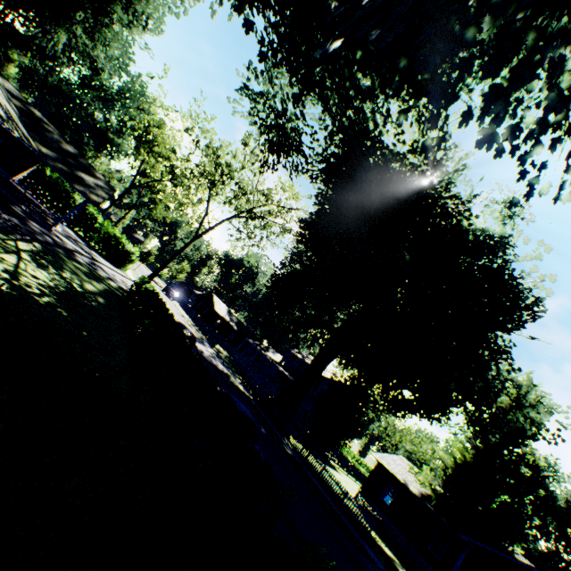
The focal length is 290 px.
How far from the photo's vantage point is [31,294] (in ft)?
33.4

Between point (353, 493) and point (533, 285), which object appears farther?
point (353, 493)

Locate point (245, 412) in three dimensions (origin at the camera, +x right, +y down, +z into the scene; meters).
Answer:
(-1.85, 5.91, 13.28)

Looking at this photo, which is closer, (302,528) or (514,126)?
(514,126)

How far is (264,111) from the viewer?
15.1 m

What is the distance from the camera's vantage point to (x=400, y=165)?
838 inches

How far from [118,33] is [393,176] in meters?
25.0

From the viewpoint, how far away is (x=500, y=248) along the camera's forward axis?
22953 mm

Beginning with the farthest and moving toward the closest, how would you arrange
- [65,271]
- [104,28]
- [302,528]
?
[104,28] > [65,271] > [302,528]

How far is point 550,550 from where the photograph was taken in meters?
64.6

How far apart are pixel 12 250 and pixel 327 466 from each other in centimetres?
3586

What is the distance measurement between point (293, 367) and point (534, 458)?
3167 cm

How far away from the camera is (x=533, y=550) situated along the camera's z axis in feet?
236

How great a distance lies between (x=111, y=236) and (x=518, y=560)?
43684mm

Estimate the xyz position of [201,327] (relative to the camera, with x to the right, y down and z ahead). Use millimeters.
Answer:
(-14415, 7246, 48812)

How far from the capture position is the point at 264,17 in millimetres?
10156

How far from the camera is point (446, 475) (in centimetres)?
2725

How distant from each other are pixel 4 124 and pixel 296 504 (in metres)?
21.7

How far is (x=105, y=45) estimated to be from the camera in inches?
872

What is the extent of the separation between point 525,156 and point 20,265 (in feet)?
53.5

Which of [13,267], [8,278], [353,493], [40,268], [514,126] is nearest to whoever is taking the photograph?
[514,126]

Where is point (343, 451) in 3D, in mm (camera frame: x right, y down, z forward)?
(10702, 30944, 53094)

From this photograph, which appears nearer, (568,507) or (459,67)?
(459,67)
